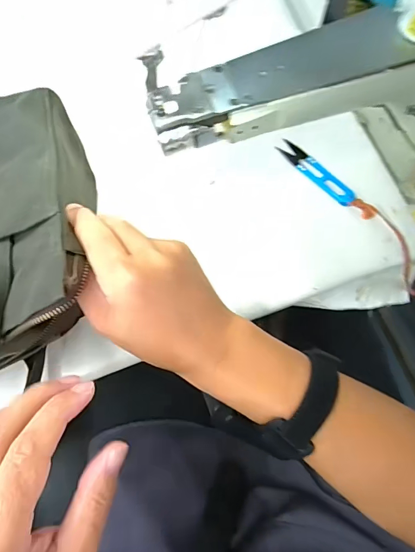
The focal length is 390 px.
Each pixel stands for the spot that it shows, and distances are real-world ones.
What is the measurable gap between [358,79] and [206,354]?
0.775ft

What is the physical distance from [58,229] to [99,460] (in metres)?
0.141

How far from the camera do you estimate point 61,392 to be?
0.720 ft

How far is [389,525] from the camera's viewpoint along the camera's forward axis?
0.274m

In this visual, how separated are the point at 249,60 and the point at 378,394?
272mm

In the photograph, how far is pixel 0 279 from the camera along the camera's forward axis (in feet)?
0.840

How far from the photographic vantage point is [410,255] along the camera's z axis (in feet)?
1.278

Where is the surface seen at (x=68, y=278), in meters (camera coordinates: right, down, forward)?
(-0.083, 0.002, 0.232)

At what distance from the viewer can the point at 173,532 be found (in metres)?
0.383

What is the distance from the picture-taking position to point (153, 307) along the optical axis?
0.781ft

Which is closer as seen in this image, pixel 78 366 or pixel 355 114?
pixel 78 366

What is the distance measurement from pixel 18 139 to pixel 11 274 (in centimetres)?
10.7

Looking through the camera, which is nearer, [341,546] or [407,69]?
[407,69]

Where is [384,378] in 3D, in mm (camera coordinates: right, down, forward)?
(226, 131, 498)

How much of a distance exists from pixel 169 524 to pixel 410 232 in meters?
0.384

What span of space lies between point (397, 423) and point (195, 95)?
284 millimetres

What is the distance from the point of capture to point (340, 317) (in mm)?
538

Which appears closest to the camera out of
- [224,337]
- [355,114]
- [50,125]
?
[224,337]

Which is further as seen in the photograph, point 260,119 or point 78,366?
point 78,366

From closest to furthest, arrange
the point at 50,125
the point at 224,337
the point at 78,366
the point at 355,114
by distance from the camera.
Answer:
1. the point at 224,337
2. the point at 50,125
3. the point at 78,366
4. the point at 355,114

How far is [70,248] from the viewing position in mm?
246

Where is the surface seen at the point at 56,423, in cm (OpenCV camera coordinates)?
(-7.9, 7.7, 20.4)

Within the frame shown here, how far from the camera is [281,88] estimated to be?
11.70 inches
